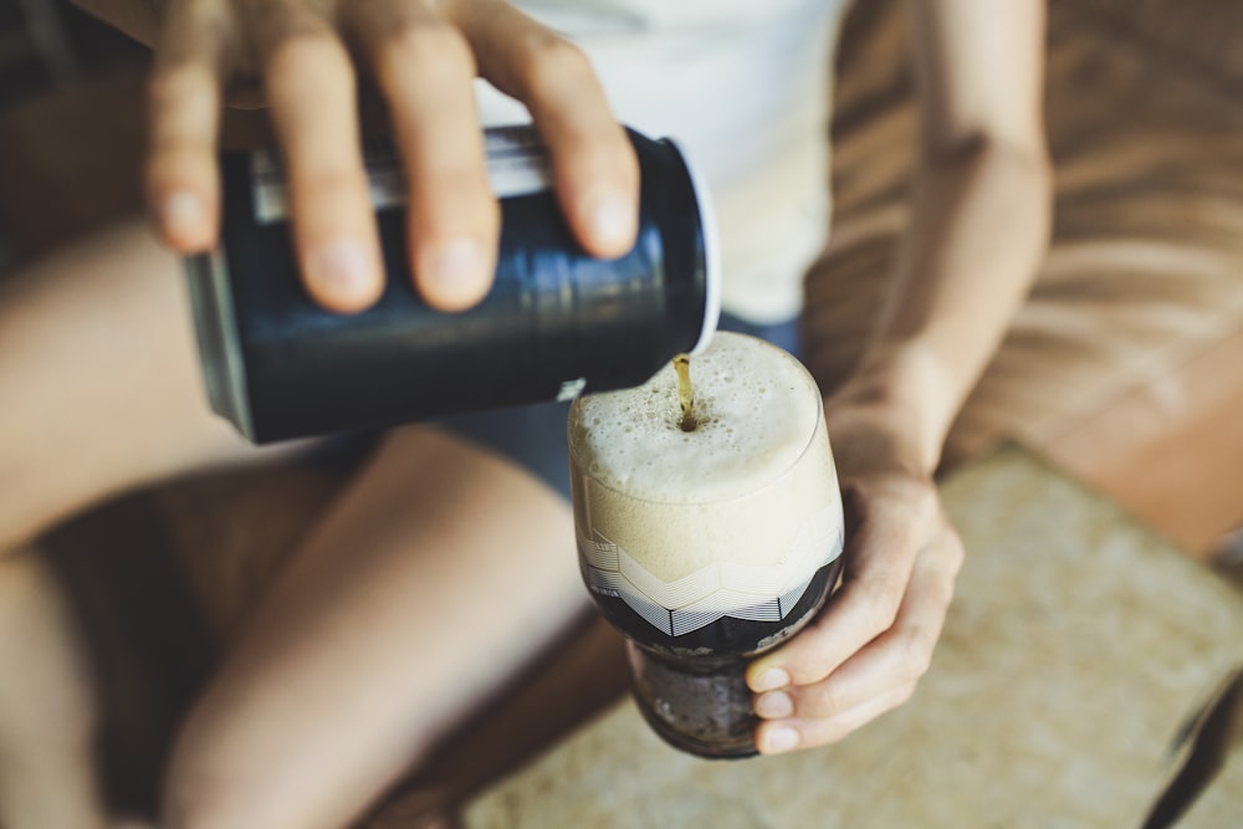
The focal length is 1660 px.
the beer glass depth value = 44.0 centimeters.
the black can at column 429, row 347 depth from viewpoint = 38.6 centimeters.
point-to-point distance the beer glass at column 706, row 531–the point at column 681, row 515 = 0.8 centimeters.
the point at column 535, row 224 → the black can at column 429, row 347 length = 3.8 centimeters.
